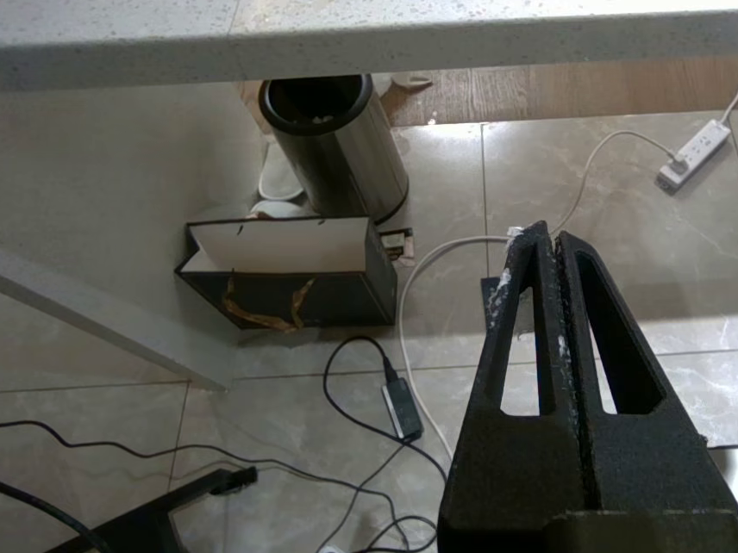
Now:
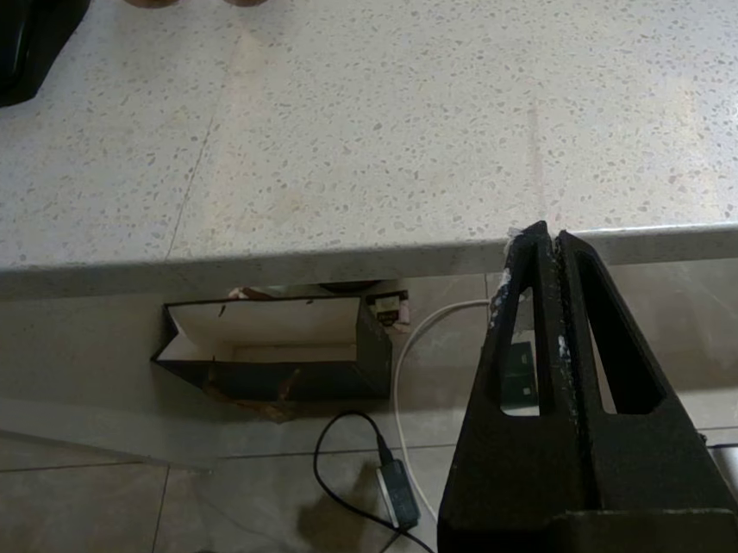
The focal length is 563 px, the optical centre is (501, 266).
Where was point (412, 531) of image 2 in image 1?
[416, 443]
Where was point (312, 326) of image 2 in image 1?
[324, 244]
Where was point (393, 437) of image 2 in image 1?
[398, 359]
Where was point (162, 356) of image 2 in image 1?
[185, 268]
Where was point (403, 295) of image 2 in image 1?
[408, 233]
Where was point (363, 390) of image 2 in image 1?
[370, 310]
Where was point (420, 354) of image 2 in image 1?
[423, 285]
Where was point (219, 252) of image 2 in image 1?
[270, 29]
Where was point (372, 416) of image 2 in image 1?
[379, 341]
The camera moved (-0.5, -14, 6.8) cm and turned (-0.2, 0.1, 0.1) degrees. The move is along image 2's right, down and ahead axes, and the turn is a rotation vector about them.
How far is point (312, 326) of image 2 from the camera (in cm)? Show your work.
Match in image 1: (324, 244)
Lens distortion: small
Corrected for the turn = (324, 244) rotated by (0.2, -0.1, -0.1) degrees = (323, 242)
Disparity in y = 242 - 326 = -84 px
Pixels from centre = 242 - 266 = -24 px
Depth = (focal length * move down - pixels from centre * move ahead) / disparity = (563 * (-14) - (-24) * 6.8) / (-84) = (-7882 - (-163.2)) / (-84) = -7718.8 / (-84) = 91.9 cm
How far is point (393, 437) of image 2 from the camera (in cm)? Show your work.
Match in image 1: (398, 359)
Lens distortion: small
Corrected for the turn = (398, 359) rotated by (0.2, -0.1, -0.1) degrees = (397, 357)
Disparity in y = 357 - 437 = -80 px
Pixels from centre = 357 - 266 = 91 px
Depth = (focal length * move down - pixels from centre * move ahead) / disparity = (563 * (-14) - 91 * 6.8) / (-80) = (-7882 - 618.8) / (-80) = -8500.8 / (-80) = 106.3 cm
